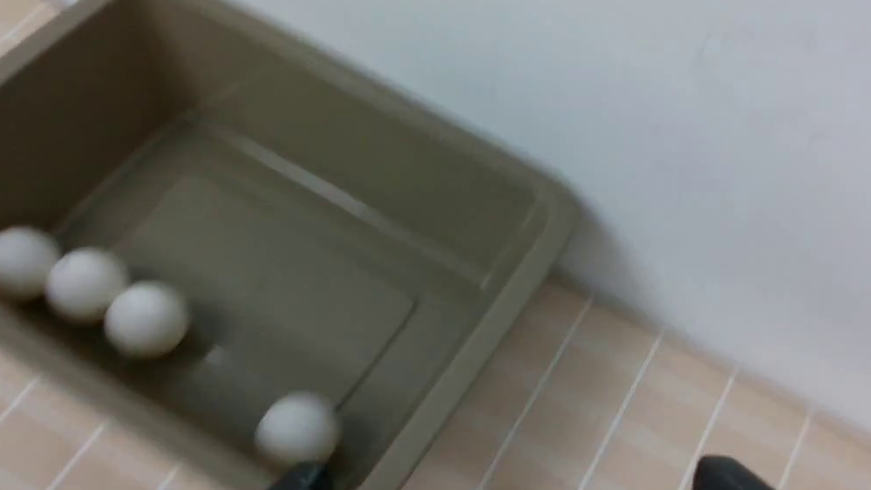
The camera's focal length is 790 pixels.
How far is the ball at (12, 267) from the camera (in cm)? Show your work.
Actual span ≈ 4.0 cm
Edges: (0, 294), (32, 227)
Apparent span = √((32 − 0)² + (294 − 227)²) = 74 px
Depth = focal length × actual span ÷ apparent span = 790 × 4.0 ÷ 74 = 42.7 cm
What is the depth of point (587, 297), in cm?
48.0
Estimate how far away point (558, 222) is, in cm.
39.6
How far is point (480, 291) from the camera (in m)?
0.473
